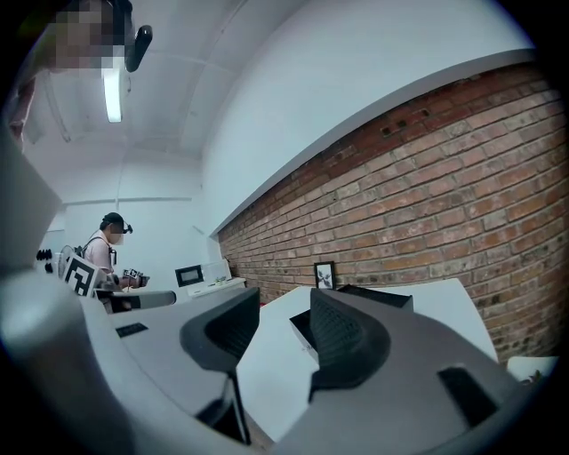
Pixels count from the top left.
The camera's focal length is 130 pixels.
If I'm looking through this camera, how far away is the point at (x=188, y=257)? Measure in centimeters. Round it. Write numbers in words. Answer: One hundred seventy-four centimetres
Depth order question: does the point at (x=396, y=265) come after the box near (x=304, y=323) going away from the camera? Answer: Yes
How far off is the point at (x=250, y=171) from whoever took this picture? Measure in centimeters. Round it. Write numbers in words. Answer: Ninety centimetres
